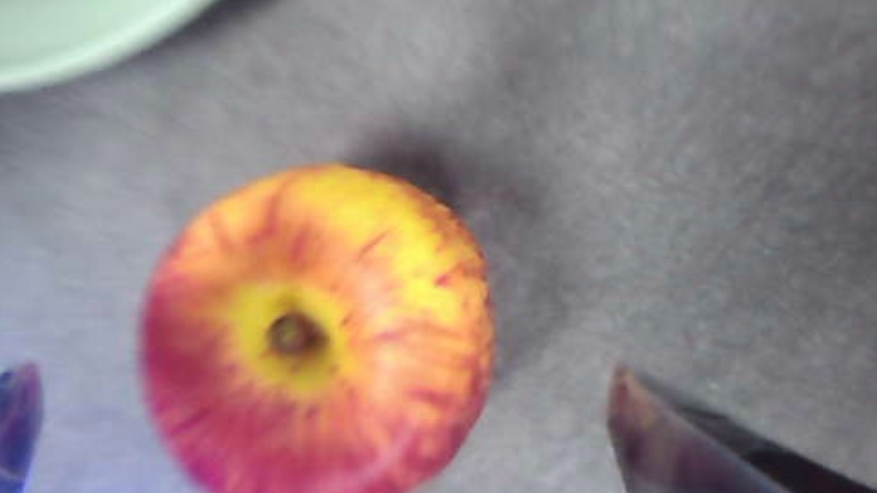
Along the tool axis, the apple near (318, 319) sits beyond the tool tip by 13 mm.
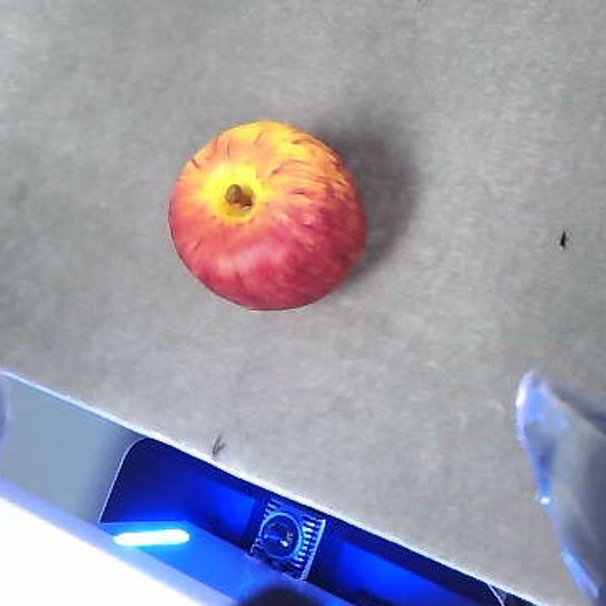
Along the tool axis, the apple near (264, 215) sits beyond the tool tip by 133 mm.
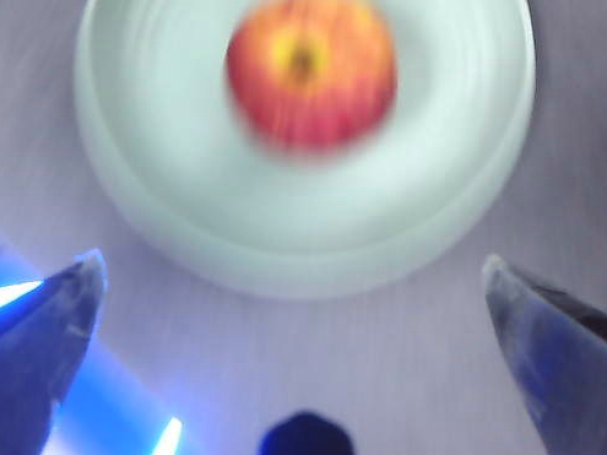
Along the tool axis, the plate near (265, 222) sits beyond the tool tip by 124 mm.
